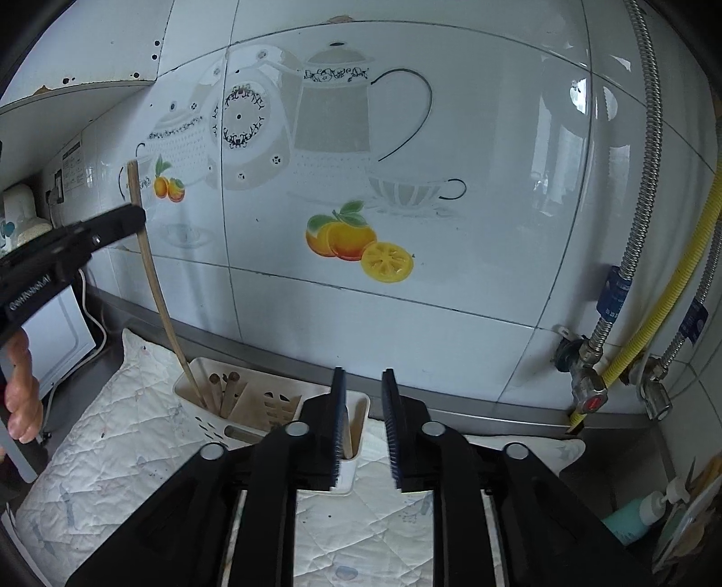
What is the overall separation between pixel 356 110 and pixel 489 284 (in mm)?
184

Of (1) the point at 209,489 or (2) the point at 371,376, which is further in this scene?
(2) the point at 371,376

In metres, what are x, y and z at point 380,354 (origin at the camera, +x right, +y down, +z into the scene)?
(0.021, 0.051, 0.295)

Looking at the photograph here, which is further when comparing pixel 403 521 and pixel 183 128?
pixel 403 521

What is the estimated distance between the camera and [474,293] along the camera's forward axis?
0.764 feet

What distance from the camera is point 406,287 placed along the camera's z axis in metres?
0.248

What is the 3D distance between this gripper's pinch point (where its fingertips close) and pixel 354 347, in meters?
0.170

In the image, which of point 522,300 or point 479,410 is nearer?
point 522,300

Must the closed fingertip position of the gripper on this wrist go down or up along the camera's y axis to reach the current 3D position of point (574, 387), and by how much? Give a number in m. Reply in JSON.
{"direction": "down", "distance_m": 0.038}

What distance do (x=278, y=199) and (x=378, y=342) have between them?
173 mm

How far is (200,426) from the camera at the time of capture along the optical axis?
249mm

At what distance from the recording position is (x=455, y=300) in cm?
24.2

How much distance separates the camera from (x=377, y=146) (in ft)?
0.628

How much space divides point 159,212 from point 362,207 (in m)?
0.268

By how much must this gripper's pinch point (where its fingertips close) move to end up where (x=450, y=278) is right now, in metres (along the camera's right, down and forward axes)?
(0.077, -0.061, 0.104)

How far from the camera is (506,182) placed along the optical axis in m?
0.179

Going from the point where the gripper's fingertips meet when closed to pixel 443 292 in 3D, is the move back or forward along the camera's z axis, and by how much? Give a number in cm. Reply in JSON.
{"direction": "forward", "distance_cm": 11.2}

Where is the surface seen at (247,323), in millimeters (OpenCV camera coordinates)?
(-141, 20, 326)

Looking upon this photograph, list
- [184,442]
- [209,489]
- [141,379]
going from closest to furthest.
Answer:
[209,489] < [184,442] < [141,379]

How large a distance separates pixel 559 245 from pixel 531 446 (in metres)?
0.237

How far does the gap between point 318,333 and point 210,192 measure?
0.196m

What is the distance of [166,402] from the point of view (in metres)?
0.355

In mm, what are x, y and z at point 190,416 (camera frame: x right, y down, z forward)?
(-182, 117, 242)

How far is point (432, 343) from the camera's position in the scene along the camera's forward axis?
0.271m

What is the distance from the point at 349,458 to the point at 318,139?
28.3 cm

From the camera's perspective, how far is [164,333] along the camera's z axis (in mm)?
363

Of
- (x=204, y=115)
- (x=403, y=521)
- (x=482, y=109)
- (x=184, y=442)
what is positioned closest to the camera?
(x=482, y=109)
